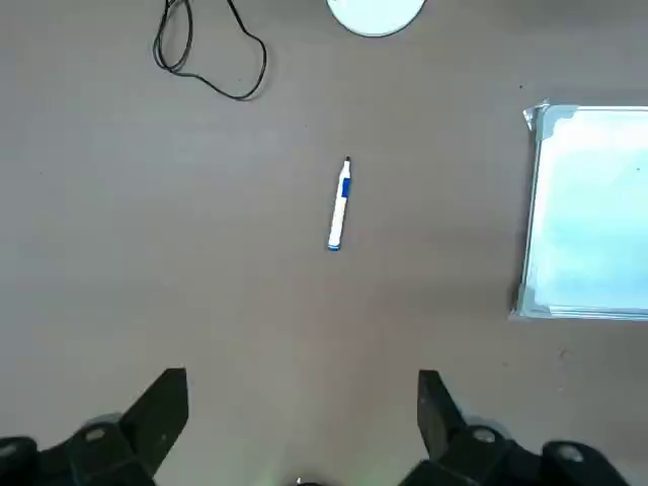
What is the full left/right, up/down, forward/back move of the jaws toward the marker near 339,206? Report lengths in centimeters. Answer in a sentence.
The displacement from the fingertips to the marker near 339,206 in the end-effector frame is 2.1 cm right, 5.9 cm up and 42.3 cm forward.
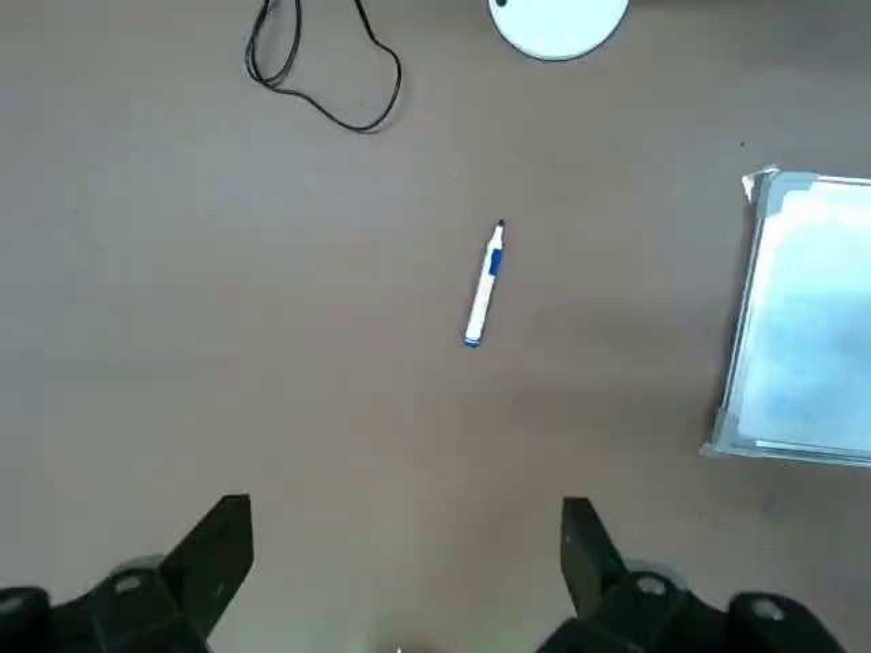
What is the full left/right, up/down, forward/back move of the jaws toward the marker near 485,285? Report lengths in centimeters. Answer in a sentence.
The displacement from the fingertips to the marker near 485,285 in the end-effector frame is 5.1 cm right, 5.1 cm up and 41.5 cm forward.
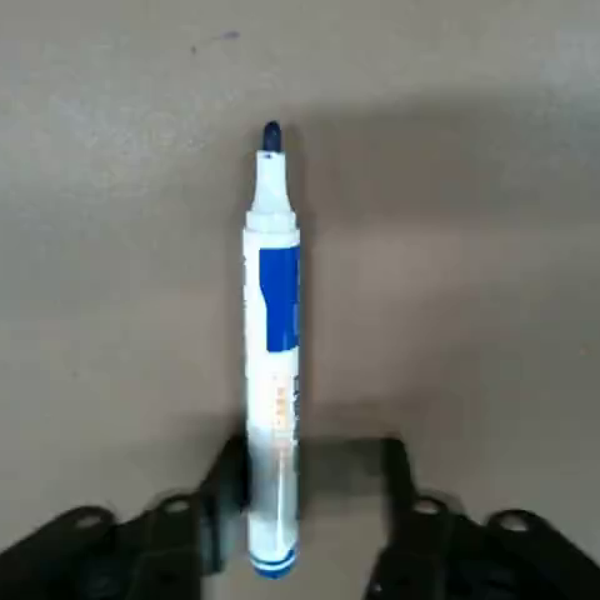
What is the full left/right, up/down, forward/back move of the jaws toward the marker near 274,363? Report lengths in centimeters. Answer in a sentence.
The displacement from the fingertips to the marker near 274,363 in the end-effector frame is 0.9 cm left, 3.9 cm up and 2.2 cm back.
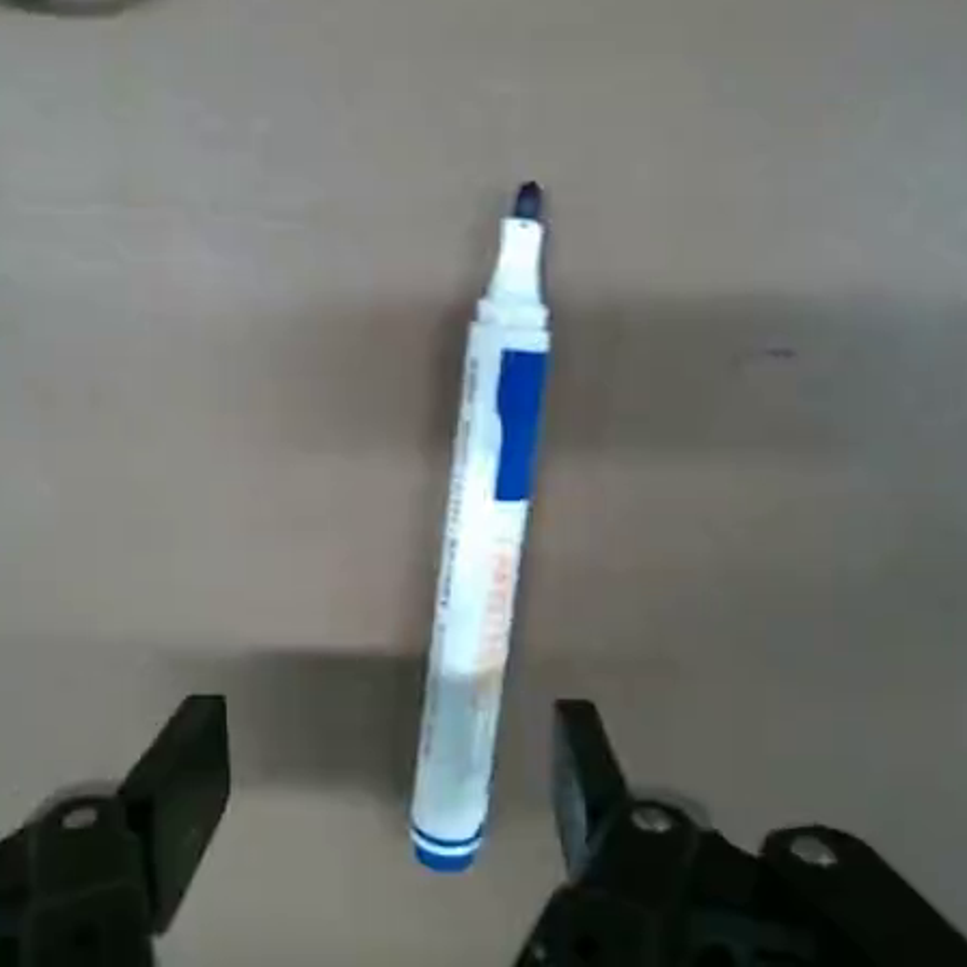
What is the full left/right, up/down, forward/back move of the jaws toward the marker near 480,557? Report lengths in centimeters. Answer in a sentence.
The displacement from the fingertips to the marker near 480,557 in the end-effector frame is 1.6 cm right, 3.1 cm up and 0.8 cm forward.
